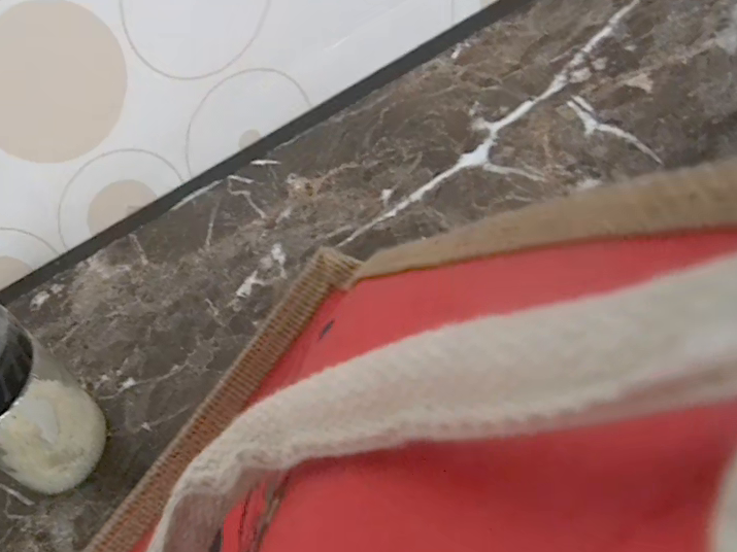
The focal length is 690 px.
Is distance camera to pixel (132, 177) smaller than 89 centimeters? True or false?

True

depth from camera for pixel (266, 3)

Relative to the camera, pixel (266, 3) sits at a depth of 48.9 centimeters.

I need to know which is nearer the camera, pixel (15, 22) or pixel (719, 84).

Between pixel (15, 22) and pixel (719, 84), the one more in the foreground is pixel (15, 22).

